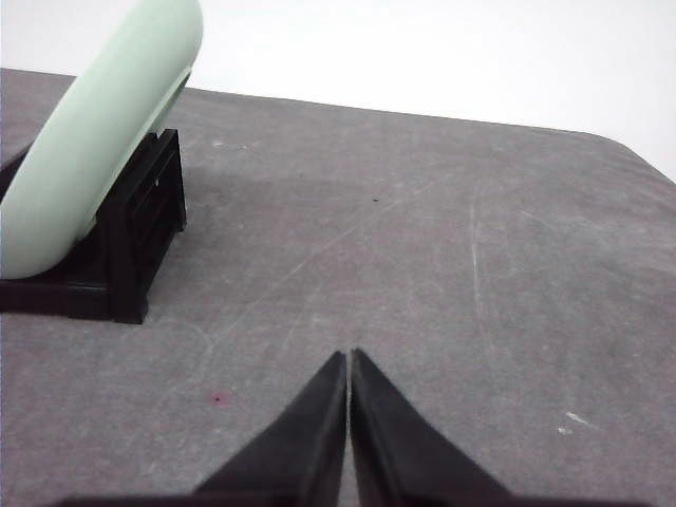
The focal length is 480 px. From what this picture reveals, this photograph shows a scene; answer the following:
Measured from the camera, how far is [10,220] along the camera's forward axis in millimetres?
201

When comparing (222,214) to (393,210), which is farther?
(393,210)

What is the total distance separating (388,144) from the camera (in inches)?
22.81

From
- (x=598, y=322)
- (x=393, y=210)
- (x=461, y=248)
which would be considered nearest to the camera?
(x=598, y=322)

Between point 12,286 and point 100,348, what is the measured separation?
61 millimetres

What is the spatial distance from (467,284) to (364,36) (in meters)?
0.421

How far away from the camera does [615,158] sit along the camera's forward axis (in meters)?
0.631

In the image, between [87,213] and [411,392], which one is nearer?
[87,213]

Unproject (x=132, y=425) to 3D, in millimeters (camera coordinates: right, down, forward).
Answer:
(-102, 82, 228)

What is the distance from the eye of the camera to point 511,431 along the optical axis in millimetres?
249

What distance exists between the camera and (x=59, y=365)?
25.2cm

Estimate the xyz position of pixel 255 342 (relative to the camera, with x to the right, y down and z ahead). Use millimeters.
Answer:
(-54, 53, 281)

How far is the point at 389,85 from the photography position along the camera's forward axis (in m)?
0.663

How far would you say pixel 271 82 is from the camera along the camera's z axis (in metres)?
0.666

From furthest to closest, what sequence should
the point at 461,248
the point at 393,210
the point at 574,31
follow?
the point at 574,31 > the point at 393,210 > the point at 461,248

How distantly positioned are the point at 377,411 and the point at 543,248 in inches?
14.09

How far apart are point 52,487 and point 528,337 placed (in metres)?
0.270

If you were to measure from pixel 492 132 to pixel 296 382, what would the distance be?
0.522 metres

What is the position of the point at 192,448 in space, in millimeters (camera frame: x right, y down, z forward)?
(-71, 91, 222)

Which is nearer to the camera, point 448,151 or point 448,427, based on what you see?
point 448,427

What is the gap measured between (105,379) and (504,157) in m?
0.497

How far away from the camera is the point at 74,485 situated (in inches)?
7.94

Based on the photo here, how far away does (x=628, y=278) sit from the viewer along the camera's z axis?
1.263ft
